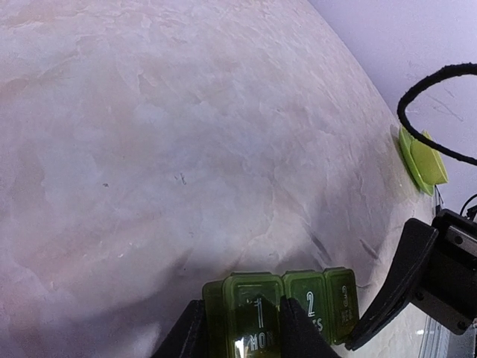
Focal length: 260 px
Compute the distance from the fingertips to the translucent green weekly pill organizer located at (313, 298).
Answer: 3.5 centimeters.
